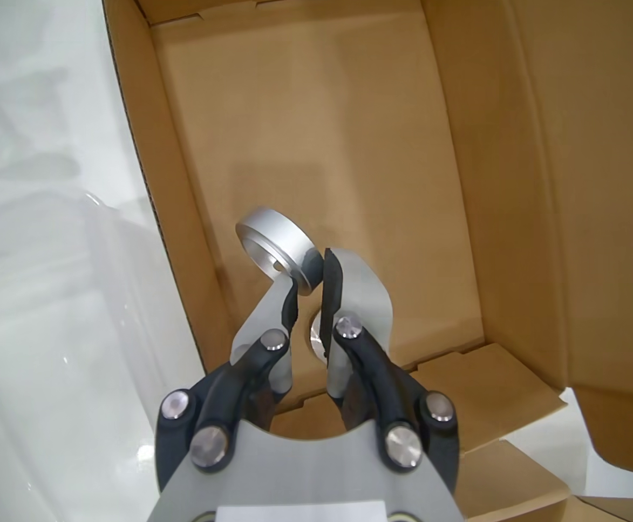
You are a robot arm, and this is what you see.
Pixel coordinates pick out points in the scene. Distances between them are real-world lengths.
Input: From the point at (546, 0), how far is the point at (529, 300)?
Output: 16.7 cm.
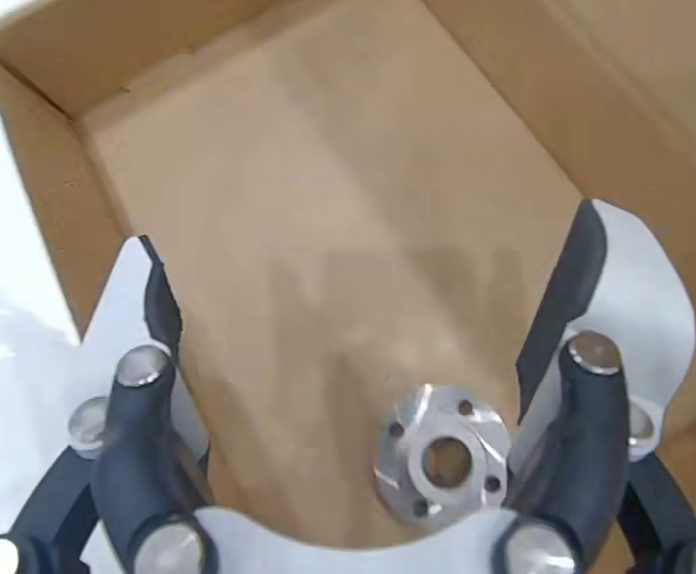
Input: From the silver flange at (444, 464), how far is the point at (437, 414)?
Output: 1.8 cm.
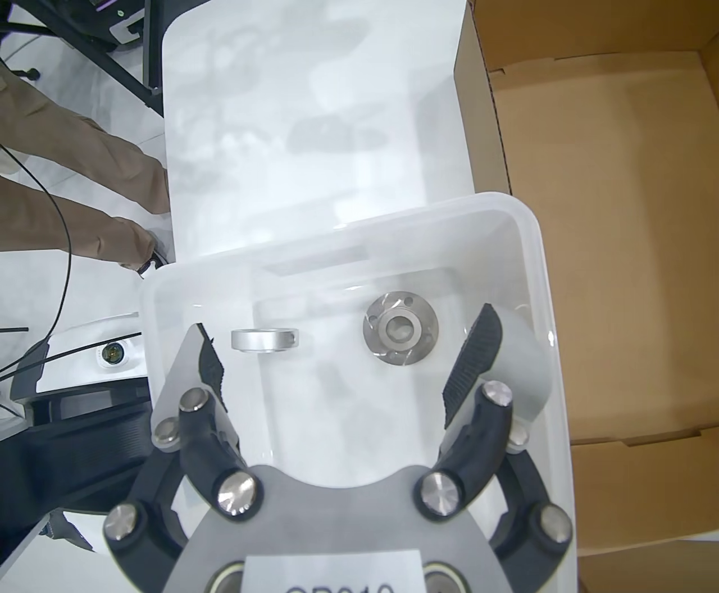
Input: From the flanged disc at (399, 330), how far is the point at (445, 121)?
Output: 16.7 cm.
